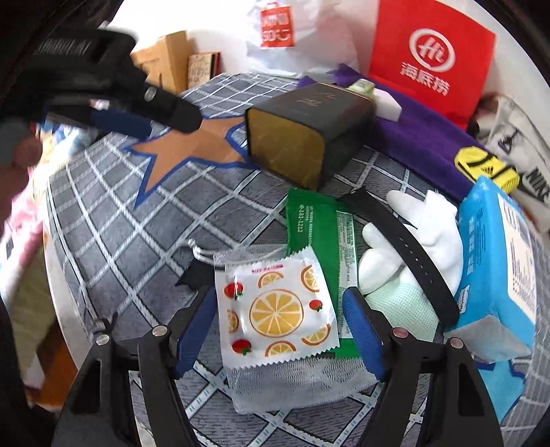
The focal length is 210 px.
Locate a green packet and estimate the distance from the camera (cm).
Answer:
(309, 216), 15.7 cm

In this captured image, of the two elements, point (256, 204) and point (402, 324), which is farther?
point (256, 204)

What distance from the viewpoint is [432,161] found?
17.8 centimetres

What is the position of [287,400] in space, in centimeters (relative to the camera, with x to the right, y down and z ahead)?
(0.5, 9.6, 9.6)

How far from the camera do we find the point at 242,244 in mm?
148

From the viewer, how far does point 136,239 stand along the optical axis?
0.485ft

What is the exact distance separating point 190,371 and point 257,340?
48mm

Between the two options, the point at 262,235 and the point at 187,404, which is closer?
the point at 187,404

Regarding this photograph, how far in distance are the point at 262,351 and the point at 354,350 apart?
54 millimetres

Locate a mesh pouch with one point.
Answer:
(292, 384)

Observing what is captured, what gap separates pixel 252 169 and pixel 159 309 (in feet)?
0.477

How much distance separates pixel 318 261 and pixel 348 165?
0.120 m

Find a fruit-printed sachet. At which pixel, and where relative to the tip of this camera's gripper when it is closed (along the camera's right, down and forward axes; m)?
[275, 313], offset (-0.003, 0.008, -0.014)

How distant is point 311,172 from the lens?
6.36 inches

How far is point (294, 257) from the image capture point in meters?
0.134

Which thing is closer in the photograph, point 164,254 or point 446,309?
point 446,309

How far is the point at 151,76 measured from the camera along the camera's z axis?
0.696 m

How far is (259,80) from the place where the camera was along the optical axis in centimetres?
33.6

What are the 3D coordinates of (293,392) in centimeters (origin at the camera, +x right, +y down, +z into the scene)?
(0.8, 9.2, 9.8)

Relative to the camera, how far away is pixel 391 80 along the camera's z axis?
0.287 metres
